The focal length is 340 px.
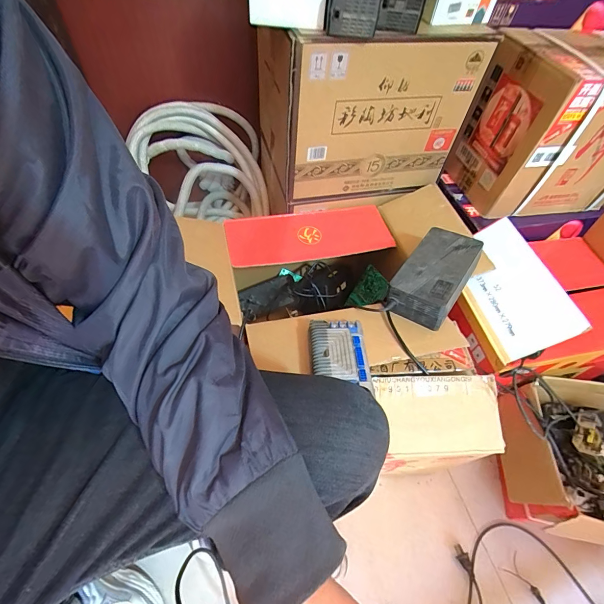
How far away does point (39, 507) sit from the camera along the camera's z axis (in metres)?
0.29

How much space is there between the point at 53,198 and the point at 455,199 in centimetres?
81.6

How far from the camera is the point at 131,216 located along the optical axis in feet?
0.77

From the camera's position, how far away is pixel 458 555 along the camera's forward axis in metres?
0.67

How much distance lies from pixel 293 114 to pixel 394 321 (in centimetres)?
41.9

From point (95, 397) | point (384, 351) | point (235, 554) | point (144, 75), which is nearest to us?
point (235, 554)

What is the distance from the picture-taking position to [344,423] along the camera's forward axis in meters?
0.30

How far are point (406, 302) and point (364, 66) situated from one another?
0.39 meters

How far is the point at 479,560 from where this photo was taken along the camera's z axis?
0.67 metres

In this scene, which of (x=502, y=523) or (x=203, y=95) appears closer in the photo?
(x=502, y=523)

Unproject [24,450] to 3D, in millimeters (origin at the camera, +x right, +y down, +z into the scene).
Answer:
(-253, 135, 312)

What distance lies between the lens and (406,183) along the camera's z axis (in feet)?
2.66

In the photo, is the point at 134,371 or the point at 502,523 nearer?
the point at 134,371

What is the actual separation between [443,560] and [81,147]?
2.849 ft

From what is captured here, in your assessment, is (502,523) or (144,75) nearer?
(502,523)

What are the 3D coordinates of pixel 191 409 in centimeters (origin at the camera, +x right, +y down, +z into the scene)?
(-8.2, 8.0, 25.5)

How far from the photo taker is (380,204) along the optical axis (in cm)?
83.2

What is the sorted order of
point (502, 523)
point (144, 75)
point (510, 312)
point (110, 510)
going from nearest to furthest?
point (110, 510) < point (510, 312) < point (502, 523) < point (144, 75)

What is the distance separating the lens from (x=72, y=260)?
0.20 metres

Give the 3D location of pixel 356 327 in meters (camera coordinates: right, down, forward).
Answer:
(0.089, 0.042, 0.563)

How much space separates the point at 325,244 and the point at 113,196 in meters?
0.58

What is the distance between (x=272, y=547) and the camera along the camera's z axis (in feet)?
0.73

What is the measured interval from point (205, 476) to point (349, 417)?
0.417 feet
